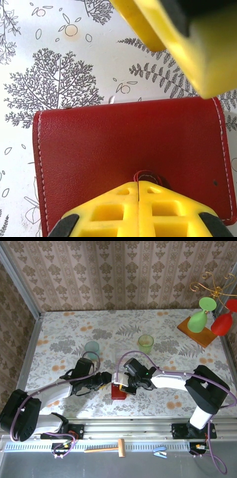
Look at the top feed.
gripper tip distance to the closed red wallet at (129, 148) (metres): 0.02
